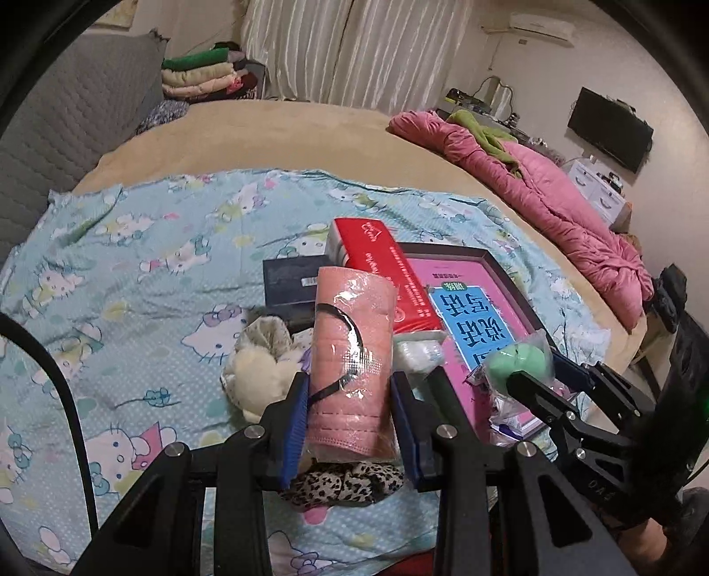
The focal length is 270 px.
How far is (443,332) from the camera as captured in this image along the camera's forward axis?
0.23m

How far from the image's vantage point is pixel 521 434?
0.721 feet

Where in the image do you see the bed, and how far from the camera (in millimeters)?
[284, 142], 683 millimeters

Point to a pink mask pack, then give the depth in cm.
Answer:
[350,355], 11.5 cm

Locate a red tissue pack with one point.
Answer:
[394, 273]

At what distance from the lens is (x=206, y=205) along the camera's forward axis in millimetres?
410

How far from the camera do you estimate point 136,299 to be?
26.0 centimetres

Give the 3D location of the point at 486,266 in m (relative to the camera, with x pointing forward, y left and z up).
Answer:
(0.450, -0.245, 0.080)

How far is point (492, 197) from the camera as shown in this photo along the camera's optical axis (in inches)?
30.87

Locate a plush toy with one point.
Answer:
(262, 377)

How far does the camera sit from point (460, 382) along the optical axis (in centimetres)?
28.6

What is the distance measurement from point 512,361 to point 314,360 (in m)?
0.12

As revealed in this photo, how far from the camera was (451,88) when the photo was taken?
7.427 feet

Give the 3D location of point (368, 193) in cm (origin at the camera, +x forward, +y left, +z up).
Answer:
(55.1, -3.7, 25.2)

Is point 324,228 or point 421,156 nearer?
point 324,228

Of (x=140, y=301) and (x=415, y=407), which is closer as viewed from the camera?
(x=415, y=407)

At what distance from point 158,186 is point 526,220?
1.03 metres

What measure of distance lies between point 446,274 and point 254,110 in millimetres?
1226

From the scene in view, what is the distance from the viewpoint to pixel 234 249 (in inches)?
14.17

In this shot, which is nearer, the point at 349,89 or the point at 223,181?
the point at 223,181

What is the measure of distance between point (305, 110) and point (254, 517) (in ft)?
5.00
